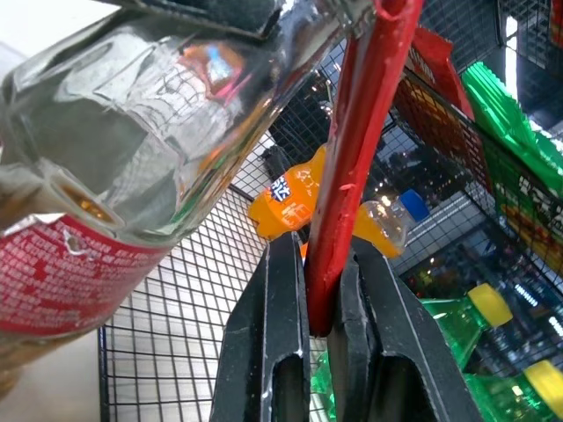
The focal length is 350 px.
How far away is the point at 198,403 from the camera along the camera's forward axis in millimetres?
190

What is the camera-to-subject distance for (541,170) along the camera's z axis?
0.152 meters

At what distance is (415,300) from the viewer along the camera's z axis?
0.225 feet

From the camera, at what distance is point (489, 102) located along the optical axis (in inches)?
6.67

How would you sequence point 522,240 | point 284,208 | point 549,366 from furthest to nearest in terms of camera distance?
point 284,208, point 522,240, point 549,366

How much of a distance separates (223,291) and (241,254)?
65 millimetres

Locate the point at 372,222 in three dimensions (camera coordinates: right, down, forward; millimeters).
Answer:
(87, 12, 319)

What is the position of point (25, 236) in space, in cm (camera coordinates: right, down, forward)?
(-5.2, 0.6, 7.0)

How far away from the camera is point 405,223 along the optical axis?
1.084 ft

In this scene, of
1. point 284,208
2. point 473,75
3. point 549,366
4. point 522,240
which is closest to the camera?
point 473,75

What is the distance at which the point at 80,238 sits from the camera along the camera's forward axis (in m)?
0.072

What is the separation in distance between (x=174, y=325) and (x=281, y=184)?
0.676 feet

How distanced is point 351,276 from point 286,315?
0.018m

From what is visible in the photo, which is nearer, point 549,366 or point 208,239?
point 549,366

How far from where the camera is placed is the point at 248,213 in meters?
0.407

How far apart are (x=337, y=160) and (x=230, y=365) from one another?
4.0 cm

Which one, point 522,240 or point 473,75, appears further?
point 522,240

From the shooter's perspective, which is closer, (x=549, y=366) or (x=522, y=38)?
(x=549, y=366)

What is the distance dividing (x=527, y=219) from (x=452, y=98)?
0.365 ft

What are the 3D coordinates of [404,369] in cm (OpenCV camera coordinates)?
(2.1, 2.7, 5.8)

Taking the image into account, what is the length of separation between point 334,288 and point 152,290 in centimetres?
17.2

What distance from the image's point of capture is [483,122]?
18.4 cm

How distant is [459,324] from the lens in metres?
0.252
